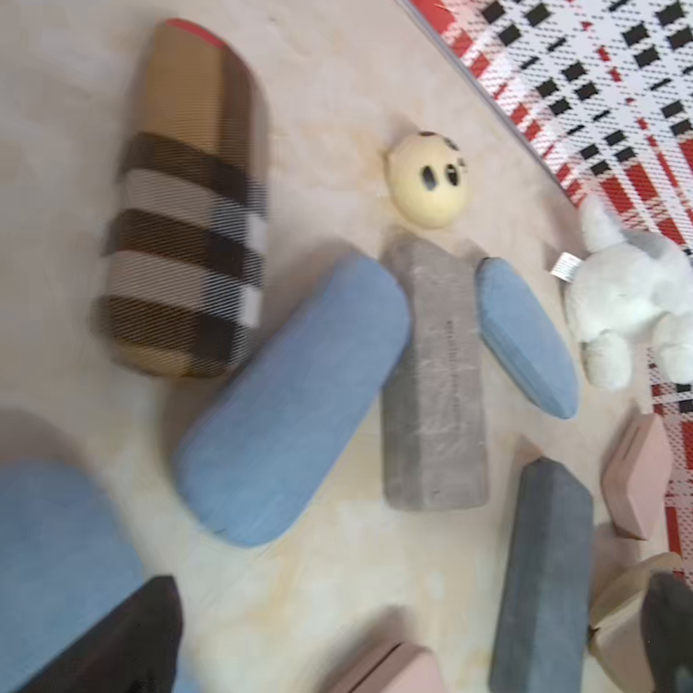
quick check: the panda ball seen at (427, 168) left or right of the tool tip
Right
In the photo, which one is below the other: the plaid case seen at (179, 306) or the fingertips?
The fingertips
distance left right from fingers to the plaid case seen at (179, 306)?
Left: 3.5 inches
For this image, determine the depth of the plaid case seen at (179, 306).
7.2 inches
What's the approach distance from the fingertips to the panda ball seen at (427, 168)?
11.1 inches
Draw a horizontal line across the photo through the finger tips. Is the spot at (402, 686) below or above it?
Below
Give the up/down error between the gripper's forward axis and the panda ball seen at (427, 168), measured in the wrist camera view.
Up: 1.3 inches
